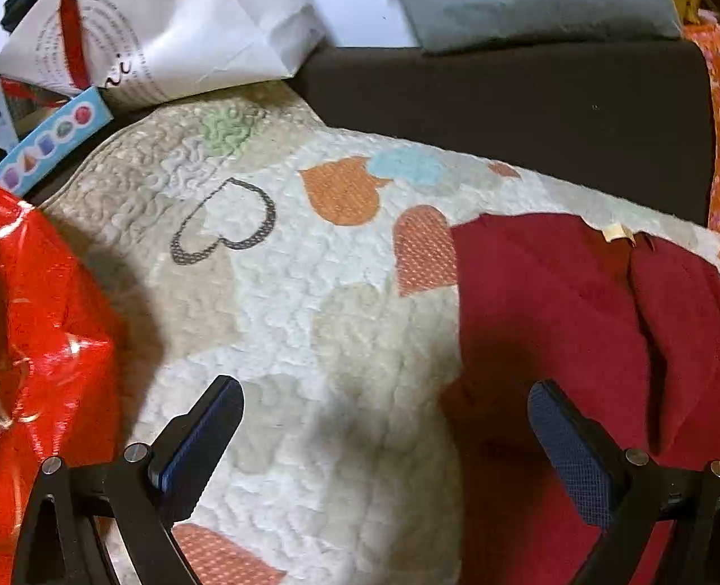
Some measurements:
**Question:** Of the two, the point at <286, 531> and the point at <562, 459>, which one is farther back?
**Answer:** point at <286, 531>

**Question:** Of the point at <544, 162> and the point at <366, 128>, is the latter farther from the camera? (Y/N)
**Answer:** Y

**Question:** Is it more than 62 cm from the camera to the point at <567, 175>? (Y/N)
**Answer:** N

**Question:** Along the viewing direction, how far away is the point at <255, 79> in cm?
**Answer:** 38.5

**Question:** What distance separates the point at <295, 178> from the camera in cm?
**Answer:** 35.5

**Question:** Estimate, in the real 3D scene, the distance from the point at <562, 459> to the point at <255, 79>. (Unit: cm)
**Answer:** 49.2

